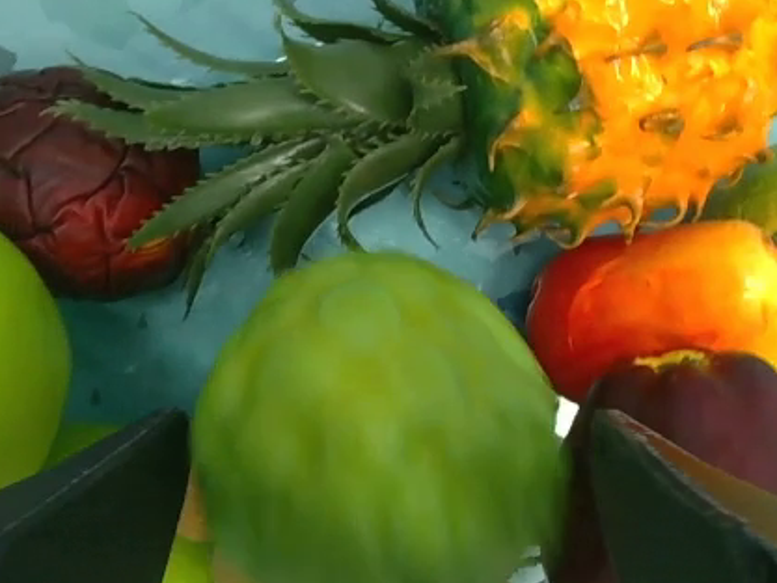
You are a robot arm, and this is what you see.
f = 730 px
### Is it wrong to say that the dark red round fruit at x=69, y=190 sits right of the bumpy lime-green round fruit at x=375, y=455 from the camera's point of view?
Yes

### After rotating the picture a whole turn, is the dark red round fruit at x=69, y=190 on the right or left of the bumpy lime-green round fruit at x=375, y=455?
Left

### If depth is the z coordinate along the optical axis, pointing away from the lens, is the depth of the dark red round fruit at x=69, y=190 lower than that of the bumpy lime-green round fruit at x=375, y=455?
No

